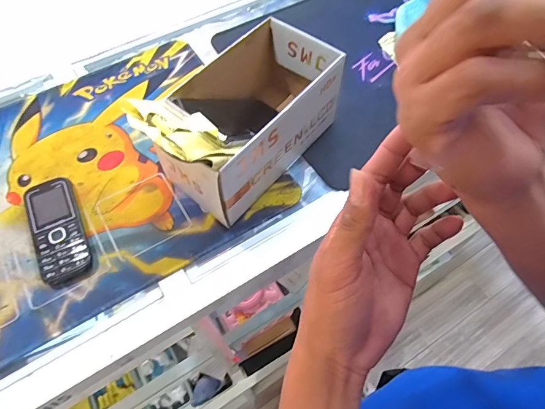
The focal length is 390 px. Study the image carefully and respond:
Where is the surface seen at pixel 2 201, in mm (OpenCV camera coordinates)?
(-278, -3, 401)

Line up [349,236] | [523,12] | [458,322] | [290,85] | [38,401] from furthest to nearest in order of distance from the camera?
[458,322]
[290,85]
[38,401]
[349,236]
[523,12]

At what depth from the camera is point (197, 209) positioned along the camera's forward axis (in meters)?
0.40

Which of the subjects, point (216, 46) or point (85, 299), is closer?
point (85, 299)

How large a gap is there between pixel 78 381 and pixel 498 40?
1.195 ft

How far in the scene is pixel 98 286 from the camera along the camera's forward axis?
0.36m

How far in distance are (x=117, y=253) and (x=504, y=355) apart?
4.614 feet

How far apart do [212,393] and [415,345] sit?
76.5cm

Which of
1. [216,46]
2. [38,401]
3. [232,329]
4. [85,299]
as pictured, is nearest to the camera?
[38,401]

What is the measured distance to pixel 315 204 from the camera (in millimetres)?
387

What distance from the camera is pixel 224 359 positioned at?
0.97 meters

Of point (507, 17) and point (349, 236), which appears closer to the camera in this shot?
point (507, 17)

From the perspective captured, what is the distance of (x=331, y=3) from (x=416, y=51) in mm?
452

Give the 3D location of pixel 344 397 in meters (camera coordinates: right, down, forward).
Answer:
(0.048, 0.130, 0.264)

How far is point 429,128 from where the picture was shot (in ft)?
0.56

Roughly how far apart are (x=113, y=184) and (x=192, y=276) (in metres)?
0.14

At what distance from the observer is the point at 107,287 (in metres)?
0.35

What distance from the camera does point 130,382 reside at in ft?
3.12

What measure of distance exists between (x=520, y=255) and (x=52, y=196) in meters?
0.41

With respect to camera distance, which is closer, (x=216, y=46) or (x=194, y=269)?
(x=194, y=269)

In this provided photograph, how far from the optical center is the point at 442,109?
16.2 centimetres

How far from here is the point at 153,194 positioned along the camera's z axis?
404 mm

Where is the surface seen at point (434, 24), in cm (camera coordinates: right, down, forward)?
(7.0, -7.7, 16.8)
